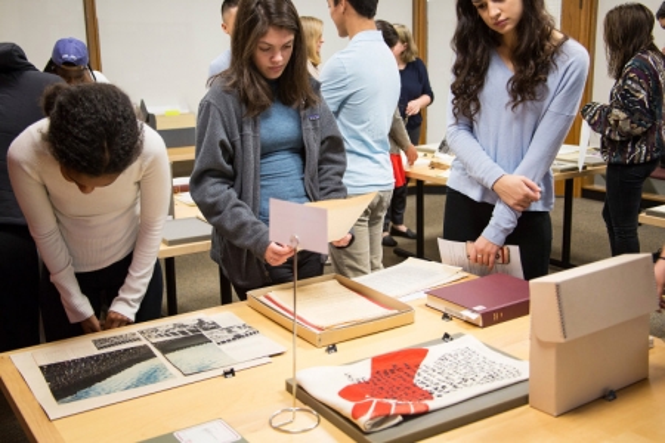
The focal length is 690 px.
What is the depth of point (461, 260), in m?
1.927
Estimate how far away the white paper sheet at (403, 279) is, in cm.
185.8
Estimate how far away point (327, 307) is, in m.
1.619
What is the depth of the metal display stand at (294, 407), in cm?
115.8
